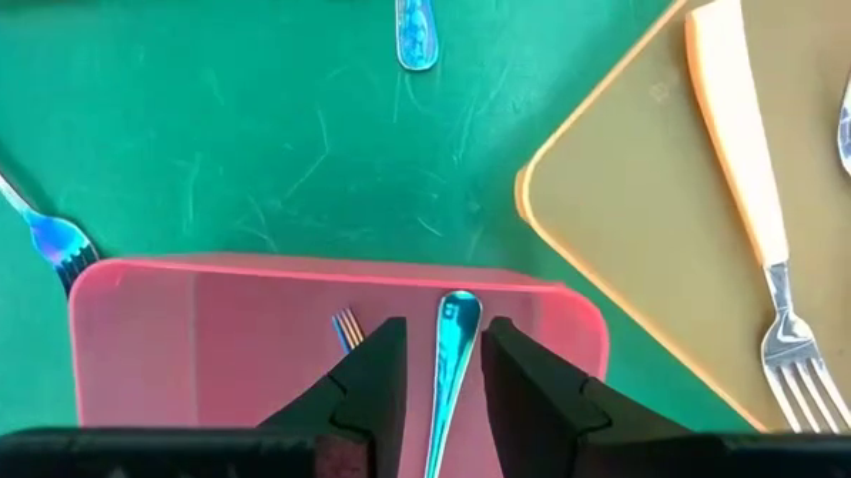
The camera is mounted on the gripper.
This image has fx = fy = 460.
> Which direction, right or left from the camera's perspective, does the blue-teal fork near x=63, y=244 travel if someone pushes it directly away from the cream-handled fork near x=716, y=40?
left
> Does hugging the left side of the frame give more or less clearance from the cream-handled fork near x=716, y=40 than hugging the right side?
more
> If fog creeps into the image from the top edge, which of the cream-handled fork near x=716, y=40 or the blue-teal fork near x=63, y=244 is swallowed first?
the cream-handled fork
> Swiping the blue-teal fork near x=63, y=244 away from the gripper: left or right, from the camera's view?
left
